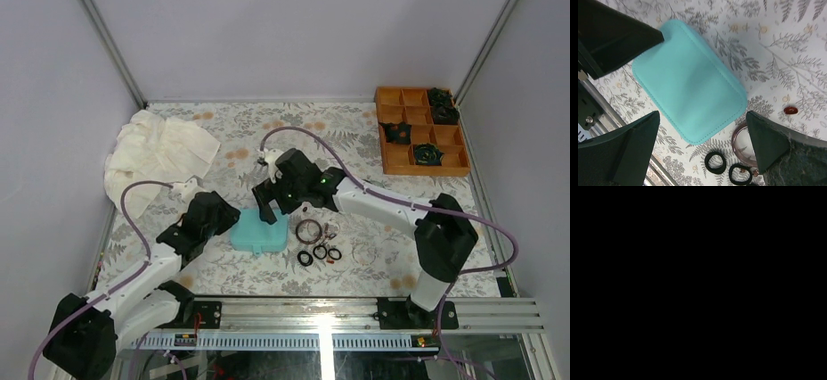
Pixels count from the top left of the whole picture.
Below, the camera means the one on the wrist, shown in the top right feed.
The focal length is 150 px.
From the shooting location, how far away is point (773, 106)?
9.18 inches

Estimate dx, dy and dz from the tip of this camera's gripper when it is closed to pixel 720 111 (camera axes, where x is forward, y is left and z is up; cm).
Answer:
(5.3, -2.3, -0.4)

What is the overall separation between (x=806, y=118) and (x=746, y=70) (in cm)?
11.4

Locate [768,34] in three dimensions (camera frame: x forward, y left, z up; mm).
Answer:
(217, -93, 87)

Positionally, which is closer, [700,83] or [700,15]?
[700,83]

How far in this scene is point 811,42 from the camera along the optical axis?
0.206 meters

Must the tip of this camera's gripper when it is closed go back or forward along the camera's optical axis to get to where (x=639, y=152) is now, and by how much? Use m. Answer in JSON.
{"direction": "back", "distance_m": 0.047}

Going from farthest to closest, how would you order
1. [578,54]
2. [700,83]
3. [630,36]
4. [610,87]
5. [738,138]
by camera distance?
[610,87], [738,138], [700,83], [630,36], [578,54]

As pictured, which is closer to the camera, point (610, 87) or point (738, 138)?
point (738, 138)

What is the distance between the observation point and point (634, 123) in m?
0.106

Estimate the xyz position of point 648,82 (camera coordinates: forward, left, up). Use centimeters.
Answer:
(21.7, 7.9, 1.7)

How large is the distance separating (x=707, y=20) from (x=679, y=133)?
177mm

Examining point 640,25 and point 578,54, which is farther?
point 640,25

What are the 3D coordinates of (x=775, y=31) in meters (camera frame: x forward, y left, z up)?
(0.215, -0.101, 0.090)

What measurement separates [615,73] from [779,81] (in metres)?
0.296

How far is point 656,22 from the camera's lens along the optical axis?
25.7 centimetres

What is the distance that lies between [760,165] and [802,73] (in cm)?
16.4

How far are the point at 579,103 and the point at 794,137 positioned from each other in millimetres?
395

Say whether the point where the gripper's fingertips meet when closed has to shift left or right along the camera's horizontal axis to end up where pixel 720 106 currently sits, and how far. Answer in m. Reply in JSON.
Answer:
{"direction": "right", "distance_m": 0.022}

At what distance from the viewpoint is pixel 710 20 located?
235 millimetres

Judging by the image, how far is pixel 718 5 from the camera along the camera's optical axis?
0.228 meters

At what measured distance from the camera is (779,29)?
21.3 cm

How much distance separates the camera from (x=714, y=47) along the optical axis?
24.0 cm

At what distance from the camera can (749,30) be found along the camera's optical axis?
0.223 metres

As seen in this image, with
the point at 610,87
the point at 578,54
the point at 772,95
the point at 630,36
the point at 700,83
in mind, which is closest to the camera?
the point at 578,54

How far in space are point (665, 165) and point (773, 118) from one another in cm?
22.3

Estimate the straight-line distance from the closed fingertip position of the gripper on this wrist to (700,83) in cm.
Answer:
5.9
